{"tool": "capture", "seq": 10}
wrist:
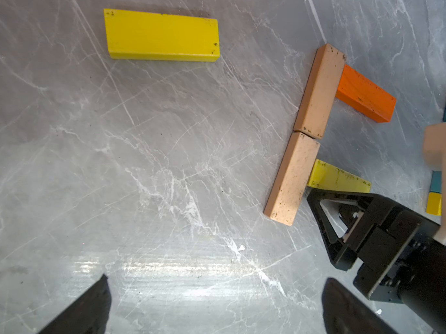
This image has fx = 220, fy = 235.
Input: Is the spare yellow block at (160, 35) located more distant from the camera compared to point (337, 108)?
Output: no
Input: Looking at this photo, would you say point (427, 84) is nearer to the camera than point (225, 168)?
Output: no
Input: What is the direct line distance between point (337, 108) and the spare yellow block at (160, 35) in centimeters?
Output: 20.3 centimetres
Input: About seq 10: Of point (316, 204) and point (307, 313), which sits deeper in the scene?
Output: point (307, 313)
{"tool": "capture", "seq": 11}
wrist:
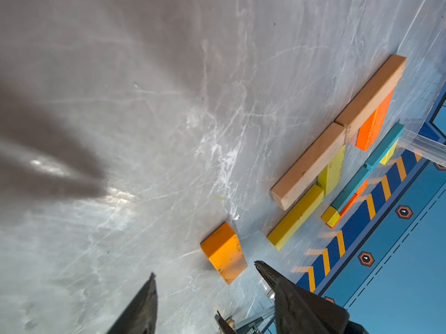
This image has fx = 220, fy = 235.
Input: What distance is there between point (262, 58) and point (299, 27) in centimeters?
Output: 2.8 centimetres
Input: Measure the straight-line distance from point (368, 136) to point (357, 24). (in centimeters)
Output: 16.5 centimetres
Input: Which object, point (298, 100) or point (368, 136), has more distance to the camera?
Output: point (368, 136)
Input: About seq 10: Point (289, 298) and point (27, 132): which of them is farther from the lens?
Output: point (289, 298)
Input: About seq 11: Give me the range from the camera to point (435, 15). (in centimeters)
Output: 24.1 centimetres
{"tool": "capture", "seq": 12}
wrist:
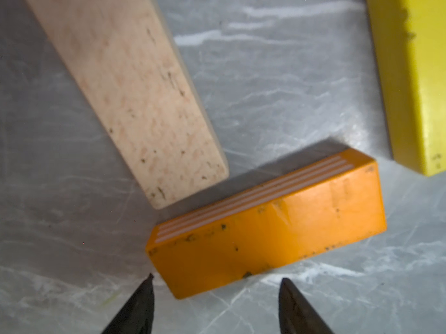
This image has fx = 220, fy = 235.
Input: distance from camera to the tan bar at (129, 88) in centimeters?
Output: 6.2 centimetres
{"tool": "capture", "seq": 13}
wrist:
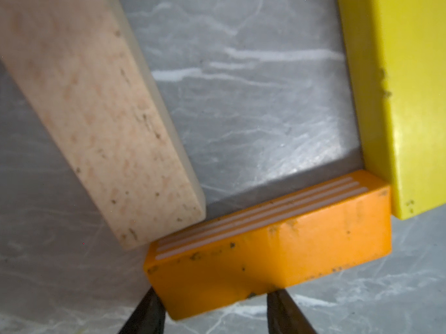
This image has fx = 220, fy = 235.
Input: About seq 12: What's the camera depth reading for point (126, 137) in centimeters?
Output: 6.7 centimetres
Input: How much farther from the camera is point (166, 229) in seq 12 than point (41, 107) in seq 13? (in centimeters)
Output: 3.3 centimetres
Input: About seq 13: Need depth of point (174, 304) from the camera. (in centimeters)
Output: 8.0 centimetres
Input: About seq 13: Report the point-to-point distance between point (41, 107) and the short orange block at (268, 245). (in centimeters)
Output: 7.6 centimetres
